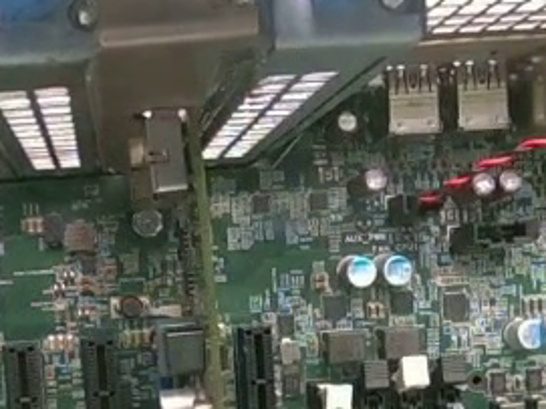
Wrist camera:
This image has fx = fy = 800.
the point at (351, 67) depth value (metres) ... 0.124
point-to-point distance the point at (410, 240)–the point at (17, 87) (metres) ... 0.137
pixel of the green motherboard ... (468, 234)
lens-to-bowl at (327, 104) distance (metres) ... No bowl in view.
